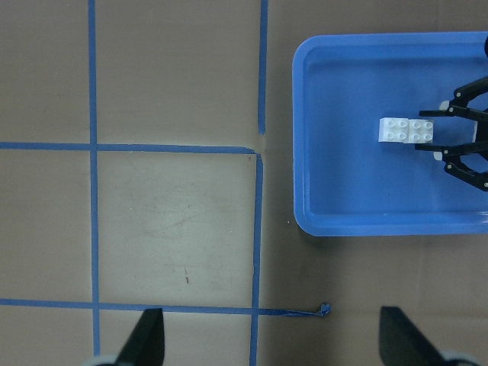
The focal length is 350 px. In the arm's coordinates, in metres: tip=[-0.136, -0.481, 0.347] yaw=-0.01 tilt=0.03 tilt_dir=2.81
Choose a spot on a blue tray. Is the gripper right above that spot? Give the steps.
Blue tray: pixel (361, 186)
Where the gripper would land: (261, 200)
Offset right in the image ≈ 0.143 m
Offset up in the image ≈ 0.019 m
Image right, in the arm's axes = (cos(yaw), sin(yaw)) = (cos(-0.01), sin(-0.01)) = (1.000, -0.010)
Image up, in the arm's axes = (-sin(yaw), cos(yaw)) = (0.010, 1.000)
Move = offset right * image right + offset up * image up = 0.143 * (1.000, -0.010) + 0.019 * (0.010, 1.000) = (0.143, 0.018) m
Target = tip + move = (-0.136, -0.481) + (0.143, 0.018) = (0.007, -0.463) m
Distance to move = sqrt(0.143^2 + 0.018^2) = 0.144 m
Lined up (within 0.02 m)? 0.144 >= 0.02, so no
